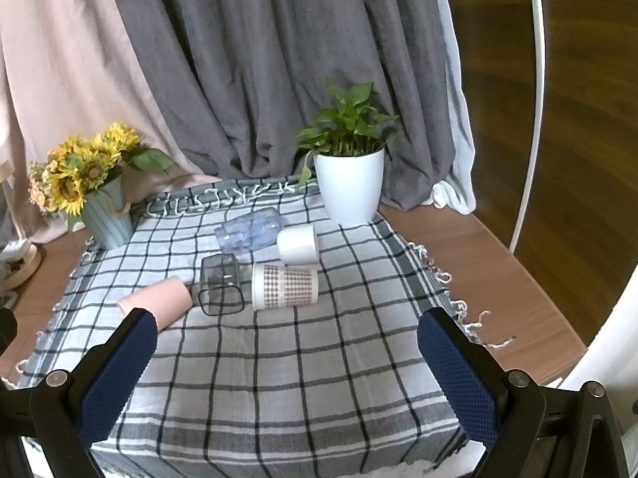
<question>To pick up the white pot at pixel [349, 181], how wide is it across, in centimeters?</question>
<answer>Just about 12.0 centimeters.</answer>
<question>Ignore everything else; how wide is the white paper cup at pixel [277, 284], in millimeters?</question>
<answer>I'd estimate 58 millimeters.</answer>
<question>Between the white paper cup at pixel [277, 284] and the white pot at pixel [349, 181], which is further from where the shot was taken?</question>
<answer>The white pot, I'd say.</answer>
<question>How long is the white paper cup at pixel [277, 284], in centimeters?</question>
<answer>Somewhere around 9.3 centimeters.</answer>
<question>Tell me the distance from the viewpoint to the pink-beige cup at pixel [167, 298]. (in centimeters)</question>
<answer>About 44.5 centimeters from the camera.</answer>
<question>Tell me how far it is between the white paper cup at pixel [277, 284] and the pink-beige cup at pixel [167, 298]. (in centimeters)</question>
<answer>About 16.7 centimeters.</answer>
